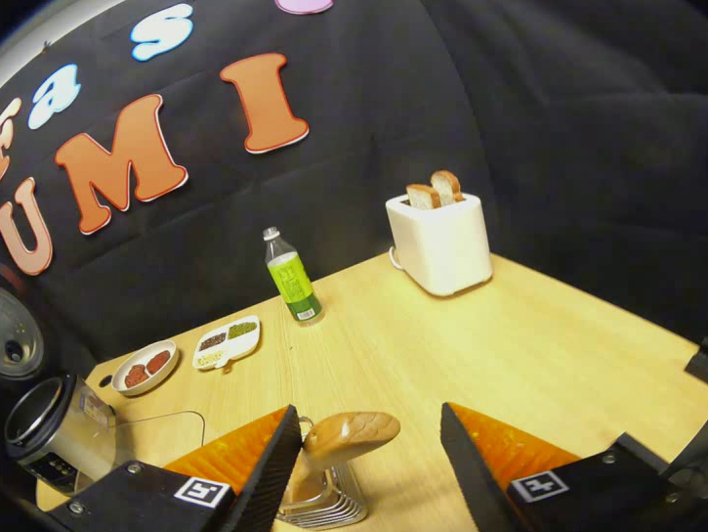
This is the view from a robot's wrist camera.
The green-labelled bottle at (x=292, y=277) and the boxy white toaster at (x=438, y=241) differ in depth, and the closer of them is the boxy white toaster.
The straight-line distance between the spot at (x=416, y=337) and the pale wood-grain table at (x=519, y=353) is 6.0 inches.
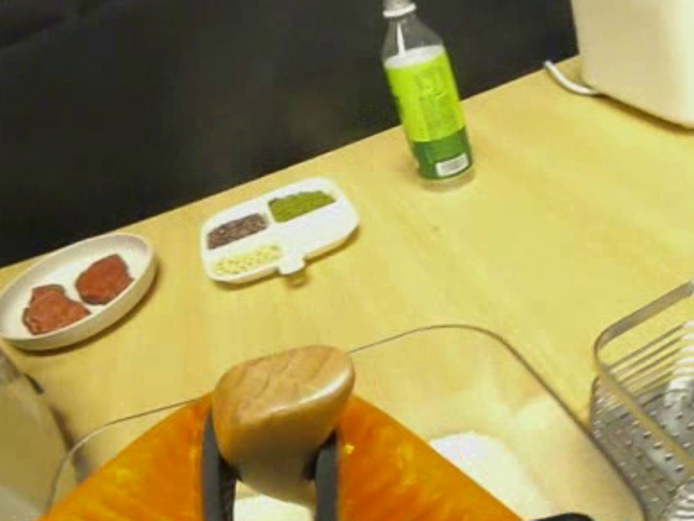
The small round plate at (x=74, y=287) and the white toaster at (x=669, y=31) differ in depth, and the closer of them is the white toaster.
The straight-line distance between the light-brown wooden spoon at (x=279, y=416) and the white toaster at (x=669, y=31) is 19.8 inches.
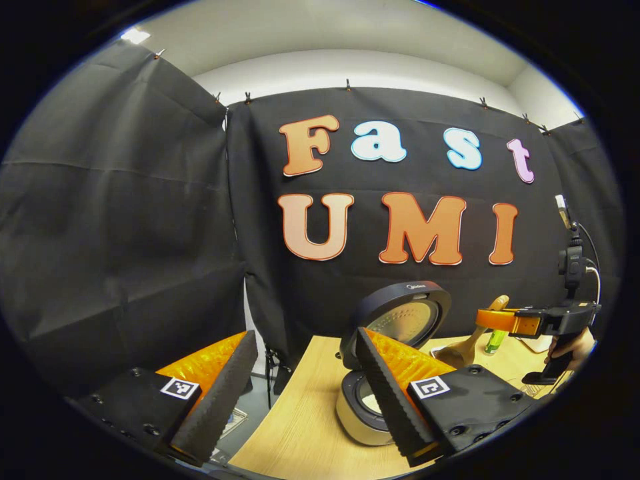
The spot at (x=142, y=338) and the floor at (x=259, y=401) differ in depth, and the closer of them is the spot at (x=142, y=338).
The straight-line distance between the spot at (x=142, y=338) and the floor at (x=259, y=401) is 41.6 inches.
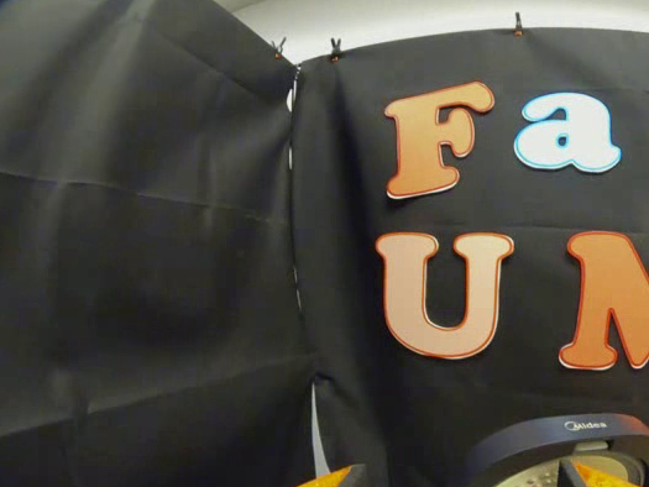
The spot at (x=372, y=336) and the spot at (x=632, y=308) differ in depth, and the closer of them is the spot at (x=632, y=308).
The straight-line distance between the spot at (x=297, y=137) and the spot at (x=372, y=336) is 26.2 inches.
